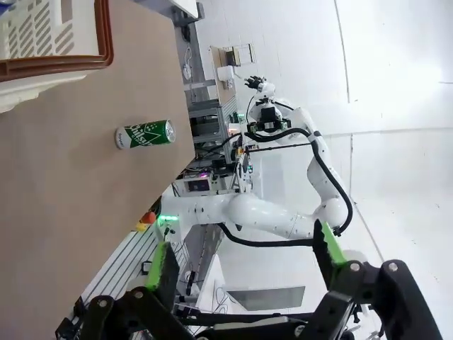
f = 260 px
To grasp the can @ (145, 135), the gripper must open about 5.0 centimetres.
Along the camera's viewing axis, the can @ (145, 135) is 53.1 centimetres out.
